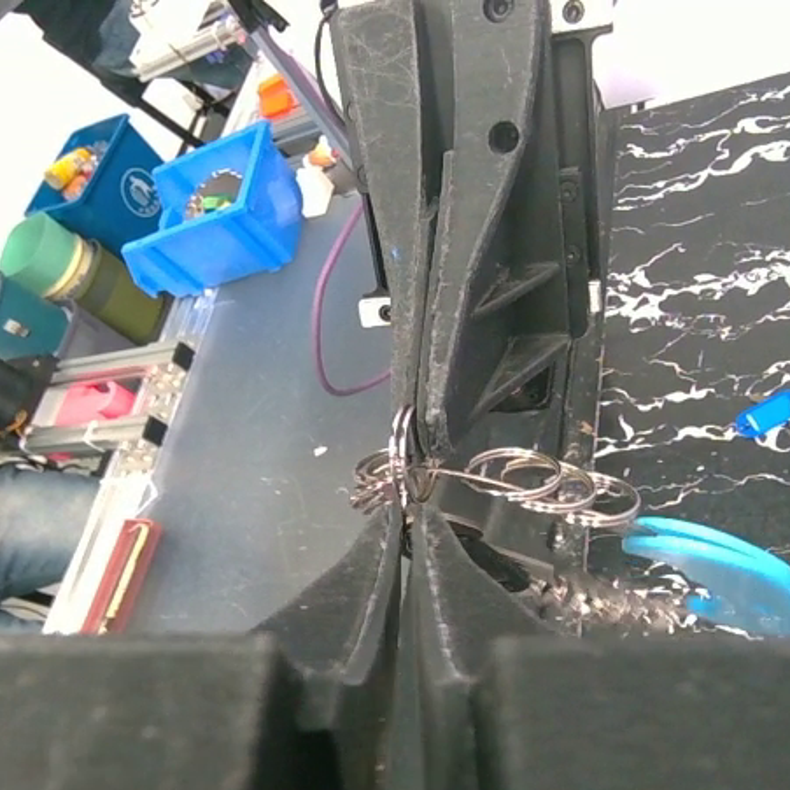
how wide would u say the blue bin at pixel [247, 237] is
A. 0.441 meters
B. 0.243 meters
B.
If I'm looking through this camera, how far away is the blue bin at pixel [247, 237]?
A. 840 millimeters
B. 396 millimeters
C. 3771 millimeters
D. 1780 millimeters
A.
